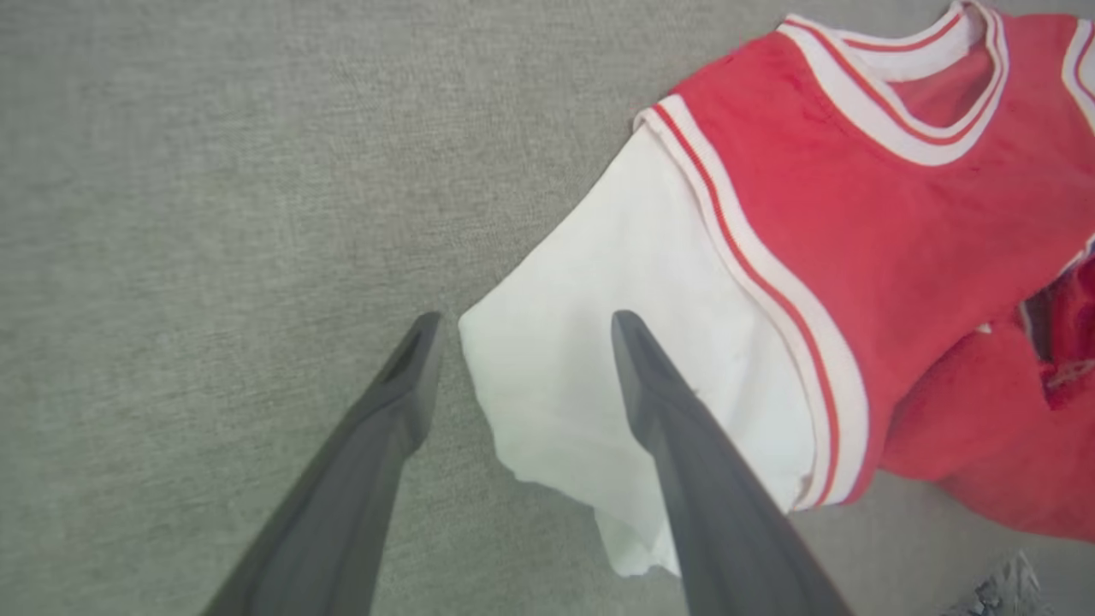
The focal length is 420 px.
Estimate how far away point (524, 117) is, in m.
0.142
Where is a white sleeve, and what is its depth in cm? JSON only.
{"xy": [629, 257], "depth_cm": 14.1}
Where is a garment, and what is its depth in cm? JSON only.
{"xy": [879, 174], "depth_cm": 17.1}
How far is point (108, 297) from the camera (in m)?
0.106
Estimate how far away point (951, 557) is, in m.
0.179
